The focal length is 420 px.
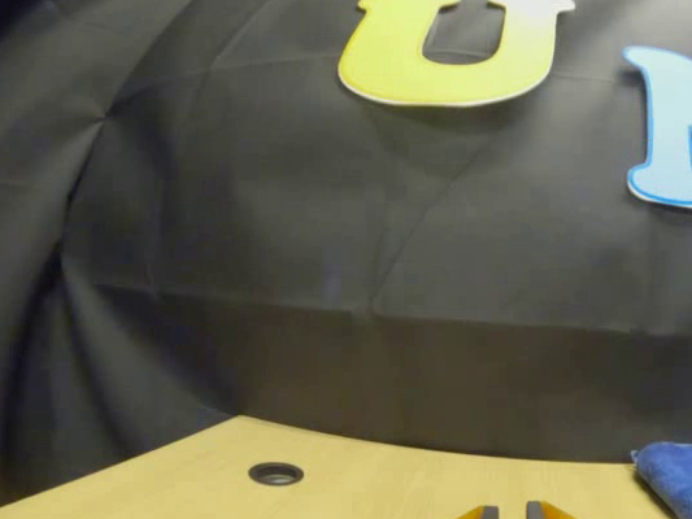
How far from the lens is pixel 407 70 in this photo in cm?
54.3

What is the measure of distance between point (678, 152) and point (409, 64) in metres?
0.40

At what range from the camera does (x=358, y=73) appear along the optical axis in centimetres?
56.0

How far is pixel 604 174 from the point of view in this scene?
0.44 metres

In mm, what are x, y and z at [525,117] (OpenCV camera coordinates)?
(217, -225, 491)

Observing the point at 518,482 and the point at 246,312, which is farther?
the point at 246,312

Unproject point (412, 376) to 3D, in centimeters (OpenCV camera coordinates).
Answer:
(7.5, 15.9, 47.4)

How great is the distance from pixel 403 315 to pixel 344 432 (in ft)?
0.64

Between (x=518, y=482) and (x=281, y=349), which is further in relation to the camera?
(x=281, y=349)

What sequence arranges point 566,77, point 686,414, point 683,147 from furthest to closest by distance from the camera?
point 566,77 → point 683,147 → point 686,414

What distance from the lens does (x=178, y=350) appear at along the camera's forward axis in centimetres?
58.9

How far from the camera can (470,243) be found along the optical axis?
1.560 feet

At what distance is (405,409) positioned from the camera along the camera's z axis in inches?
18.69

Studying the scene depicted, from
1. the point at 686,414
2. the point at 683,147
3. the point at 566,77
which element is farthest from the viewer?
the point at 566,77

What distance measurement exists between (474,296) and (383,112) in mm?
310

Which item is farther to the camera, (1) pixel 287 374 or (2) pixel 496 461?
(1) pixel 287 374

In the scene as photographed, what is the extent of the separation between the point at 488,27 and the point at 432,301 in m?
0.49

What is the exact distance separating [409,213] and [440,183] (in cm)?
5.8

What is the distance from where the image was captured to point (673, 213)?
39.7 cm

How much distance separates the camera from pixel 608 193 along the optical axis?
1.419 ft

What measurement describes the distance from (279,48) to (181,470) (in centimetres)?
68.5

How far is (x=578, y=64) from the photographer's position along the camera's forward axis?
0.48m

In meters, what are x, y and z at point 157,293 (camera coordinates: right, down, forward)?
(-0.301, 0.044, 0.603)
